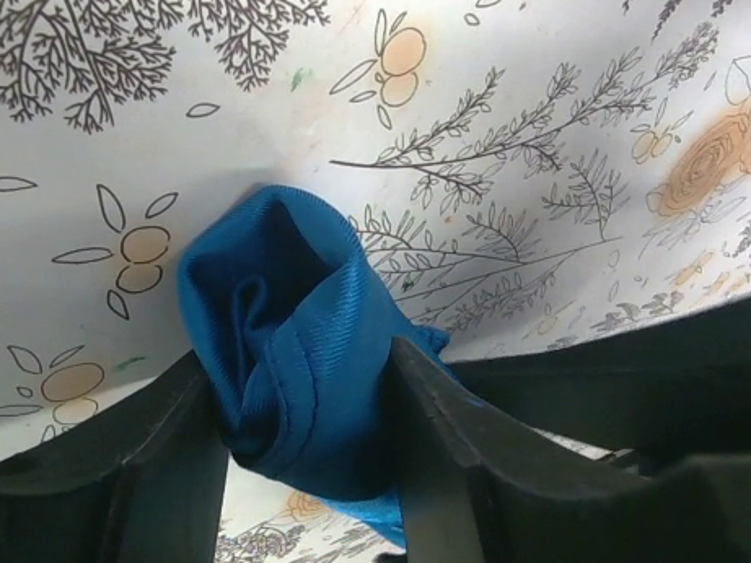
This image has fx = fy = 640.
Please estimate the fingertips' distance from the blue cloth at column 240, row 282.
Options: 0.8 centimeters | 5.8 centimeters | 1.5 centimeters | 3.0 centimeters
3.0 centimeters
